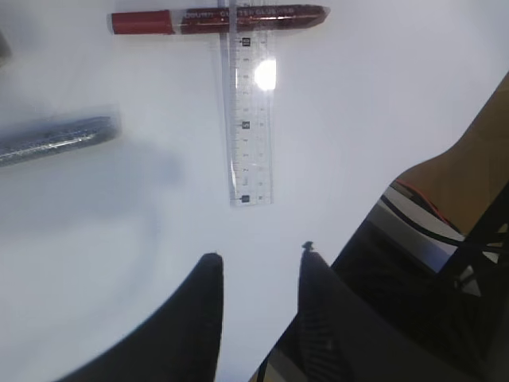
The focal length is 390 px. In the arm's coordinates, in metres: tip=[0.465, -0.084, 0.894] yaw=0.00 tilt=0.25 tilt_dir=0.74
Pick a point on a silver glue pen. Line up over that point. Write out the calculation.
Silver glue pen: pixel (56, 138)
Going straight down, the gripper lands at: (218, 184)
Offset right in the image ≈ -0.092 m
Offset up in the image ≈ 0.032 m
Image right, in the arm's axes = (cos(yaw), sin(yaw)) = (cos(0.00), sin(0.00)) = (1.000, 0.000)
Image up, in the arm's axes = (-sin(yaw), cos(yaw)) = (0.000, 1.000)
Move = offset right · image right + offset up · image up = -0.092 · (1.000, 0.000) + 0.032 · (0.000, 1.000) = (-0.092, 0.032) m
New position = tip + move = (0.465, -0.084) + (-0.092, 0.032) = (0.373, -0.052) m
Length of the move = √((-0.092)² + 0.032²) = 0.097 m
Already lined up (within 0.02 m)? 0.097 ≥ 0.02, so no
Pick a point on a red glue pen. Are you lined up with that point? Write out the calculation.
Red glue pen: pixel (219, 17)
Going straight down, the gripper lands at: (218, 184)
Offset right in the image ≈ 0.000 m
Offset up in the image ≈ 0.101 m
Image right, in the arm's axes = (cos(yaw), sin(yaw)) = (cos(0.00), sin(0.00)) = (1.000, 0.000)
Image up, in the arm's axes = (-sin(yaw), cos(yaw)) = (0.000, 1.000)
Move = offset right · image right + offset up · image up = 0.000 · (1.000, 0.000) + 0.101 · (0.000, 1.000) = (0.000, 0.101) m
New position = tip + move = (0.465, -0.084) + (0.000, 0.101) = (0.465, 0.017) m
Length of the move = √(0.000² + 0.101²) = 0.101 m
Lined up (within 0.02 m)? 0.101 ≥ 0.02, so no
